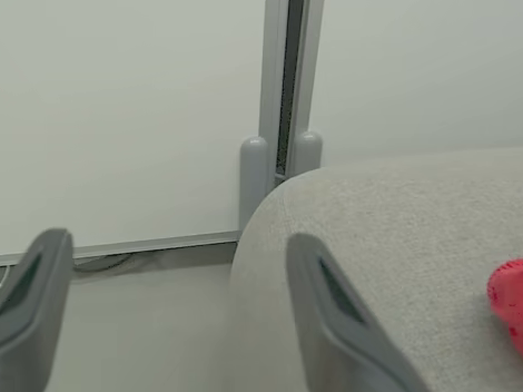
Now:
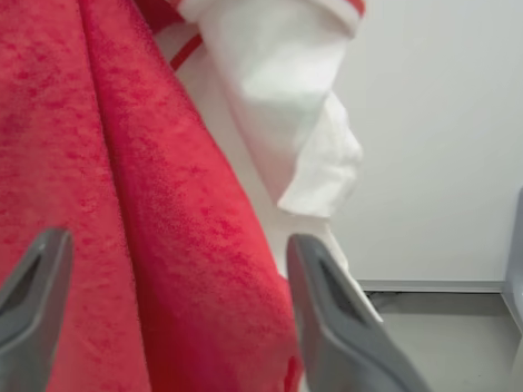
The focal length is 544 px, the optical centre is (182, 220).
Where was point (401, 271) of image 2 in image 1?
[154, 231]
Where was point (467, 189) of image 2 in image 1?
[198, 149]
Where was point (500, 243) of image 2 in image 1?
[230, 196]
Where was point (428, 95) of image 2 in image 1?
[151, 60]
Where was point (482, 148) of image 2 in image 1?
[205, 110]
